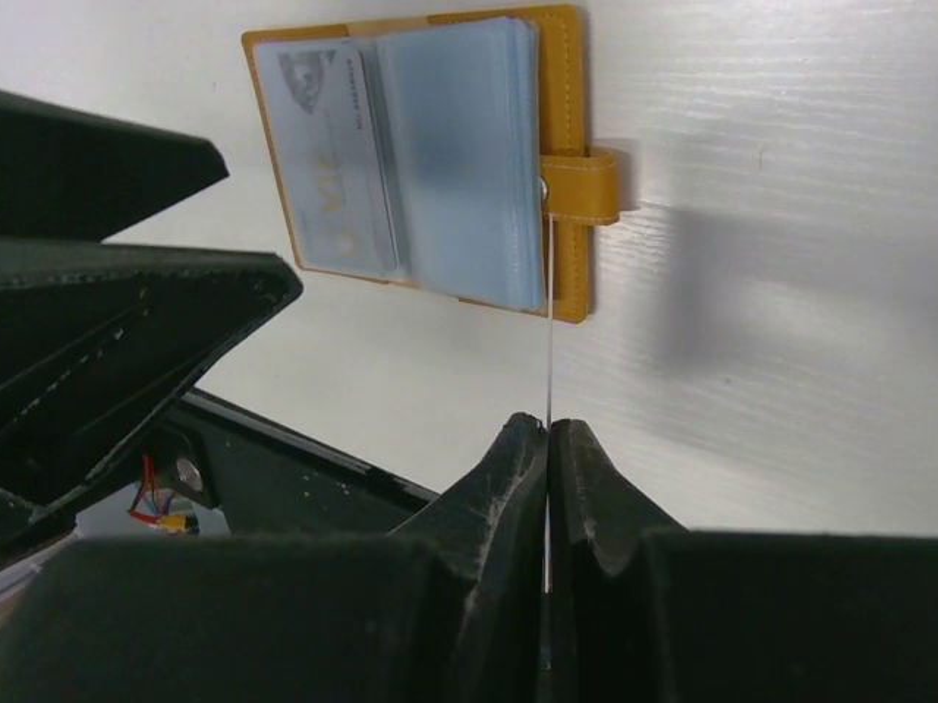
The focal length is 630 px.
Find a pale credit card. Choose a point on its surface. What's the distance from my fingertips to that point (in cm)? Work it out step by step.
Where the fingertips would meet: pixel (548, 426), depth ≈ 14.9 cm
Pale credit card: pixel (311, 72), depth ≈ 24.3 cm
Ahead = object depth - fingertip depth = 24.3 - 14.9 = 9.4 cm
Right of the fingertips ≈ -9.4 cm
Down from the fingertips ≈ -12.5 cm
Total distance = √(ahead² + right² + down²) = √(9.4² + (-9.4)² + (-12.5)²) = 18.2 cm
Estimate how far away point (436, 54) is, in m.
0.211
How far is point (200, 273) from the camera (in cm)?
15.5
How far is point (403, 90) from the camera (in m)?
0.224
